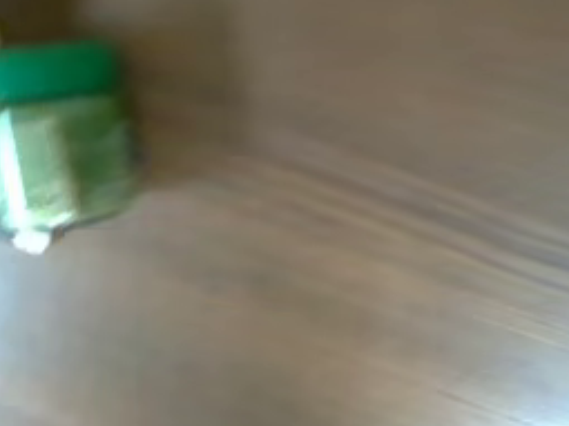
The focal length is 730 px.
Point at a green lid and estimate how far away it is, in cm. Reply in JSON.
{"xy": [54, 72], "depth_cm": 34.3}
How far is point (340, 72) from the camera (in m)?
0.35
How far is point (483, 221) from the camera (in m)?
0.35
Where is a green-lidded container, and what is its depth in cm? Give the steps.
Location: (59, 137)
Endpoints: (41, 45), (73, 225)
Size in pixels = √((73 - 41)² + (225 - 45)²) = 183 px
Physical size ≈ 8.7 cm
Depth = focal length · physical size / size in pixels = 730 · 8.7 / 183 = 34.7 cm
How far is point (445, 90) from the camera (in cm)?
34.3
